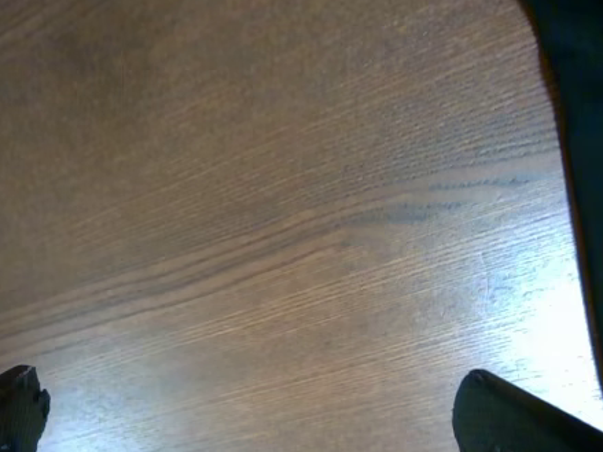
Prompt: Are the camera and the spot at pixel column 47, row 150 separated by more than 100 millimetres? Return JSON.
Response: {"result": true}

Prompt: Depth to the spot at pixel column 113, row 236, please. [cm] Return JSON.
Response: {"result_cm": 26.1}

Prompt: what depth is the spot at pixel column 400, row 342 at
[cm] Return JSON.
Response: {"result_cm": 26.7}

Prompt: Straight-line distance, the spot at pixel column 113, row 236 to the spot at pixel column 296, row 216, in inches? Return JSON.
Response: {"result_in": 4.4}

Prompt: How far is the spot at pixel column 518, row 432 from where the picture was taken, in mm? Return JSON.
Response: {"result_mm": 79}

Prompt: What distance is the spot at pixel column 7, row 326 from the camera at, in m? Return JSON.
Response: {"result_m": 0.283}

